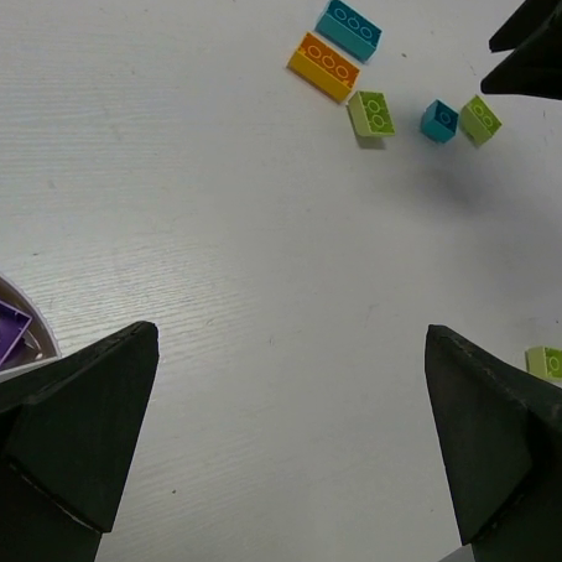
Q1. Which image half, right or left, should the arm drop a lid in so it shares a side with the green brick located at (x=371, y=119)?
A1. right

Q2. Would you be wrong to say the green brick located at (x=371, y=119) is in neither the centre nor the right of the picture?
A2. yes

